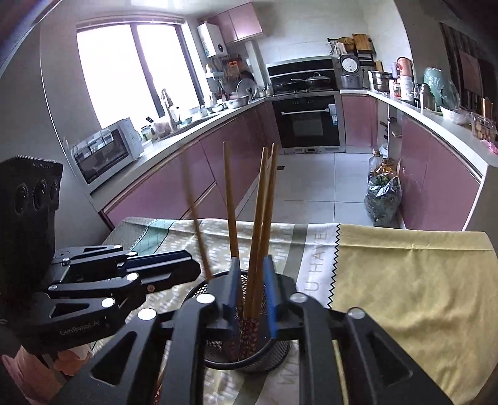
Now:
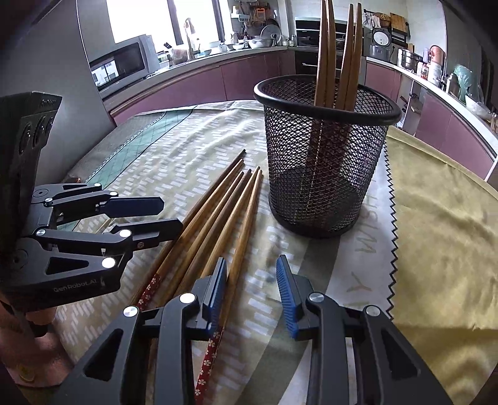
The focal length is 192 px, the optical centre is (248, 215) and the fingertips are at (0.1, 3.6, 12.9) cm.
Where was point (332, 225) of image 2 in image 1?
[264, 366]
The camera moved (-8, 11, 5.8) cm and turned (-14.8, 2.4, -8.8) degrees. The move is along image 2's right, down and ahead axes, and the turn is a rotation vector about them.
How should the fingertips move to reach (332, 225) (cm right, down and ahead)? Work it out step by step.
Match in image 1: (264, 366)
Lens distortion: too large to triangulate
Depth ≈ 12.7 cm
Right of the camera ≈ 5.9 cm
Down from the camera ≈ 0.7 cm
Offset = (right, down, depth) - fingertips = (5.9, 0.7, 12.7) - (0.1, 3.6, 12.9) = (5.8, -2.9, -0.2) cm
Between the fingers? no
